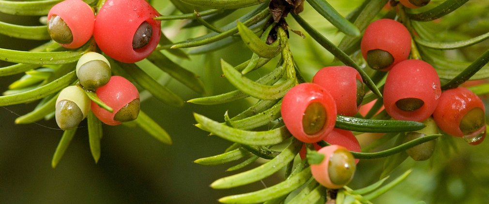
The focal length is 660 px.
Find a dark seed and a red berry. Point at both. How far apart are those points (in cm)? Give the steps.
Dark seed: at (313, 118), depth ≈ 11.4 cm
Red berry: at (338, 141), depth ≈ 12.4 cm
Difference across the image ≈ 0.7 cm
Depth difference = 12.4 - 11.4 = 1.0 cm
Total distance = √(difference across the image² + depth difference²) = √(0.7² + 1.0²) = 1.2 cm
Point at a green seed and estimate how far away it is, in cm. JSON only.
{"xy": [341, 167], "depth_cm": 10.8}
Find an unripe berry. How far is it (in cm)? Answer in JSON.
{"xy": [334, 167], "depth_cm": 10.9}
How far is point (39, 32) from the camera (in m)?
0.144
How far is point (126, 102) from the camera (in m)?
0.128
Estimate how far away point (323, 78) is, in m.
0.125
